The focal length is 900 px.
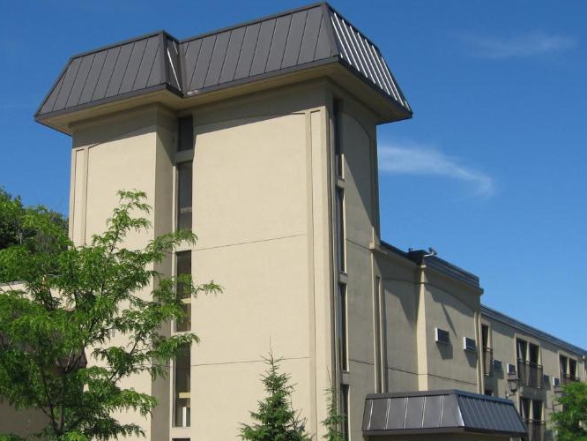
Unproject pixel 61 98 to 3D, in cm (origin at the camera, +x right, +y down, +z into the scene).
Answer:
(-768, -404, 2971)

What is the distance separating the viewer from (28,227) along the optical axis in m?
16.2

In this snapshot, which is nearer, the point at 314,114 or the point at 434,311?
the point at 314,114

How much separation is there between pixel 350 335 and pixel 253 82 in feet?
26.2

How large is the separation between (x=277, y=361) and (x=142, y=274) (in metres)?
9.56

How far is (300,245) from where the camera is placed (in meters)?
26.0

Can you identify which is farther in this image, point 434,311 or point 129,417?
point 434,311

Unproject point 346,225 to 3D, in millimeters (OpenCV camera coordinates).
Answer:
(1595, 147, 26921)

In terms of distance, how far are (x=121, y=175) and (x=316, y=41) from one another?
25.1 feet

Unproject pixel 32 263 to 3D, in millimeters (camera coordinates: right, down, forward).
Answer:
(-4594, 750, 15681)

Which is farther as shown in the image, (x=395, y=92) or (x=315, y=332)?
(x=395, y=92)

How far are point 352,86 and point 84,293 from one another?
14.1 metres

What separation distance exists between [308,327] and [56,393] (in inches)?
413

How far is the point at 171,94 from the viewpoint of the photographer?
27666 millimetres

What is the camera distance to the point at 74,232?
2928 cm

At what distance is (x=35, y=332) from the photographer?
49.6ft

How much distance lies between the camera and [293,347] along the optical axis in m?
25.4

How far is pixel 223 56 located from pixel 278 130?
3.01 metres

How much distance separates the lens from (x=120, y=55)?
96.1ft

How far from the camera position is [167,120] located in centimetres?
2886

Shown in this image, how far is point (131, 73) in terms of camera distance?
93.3 feet
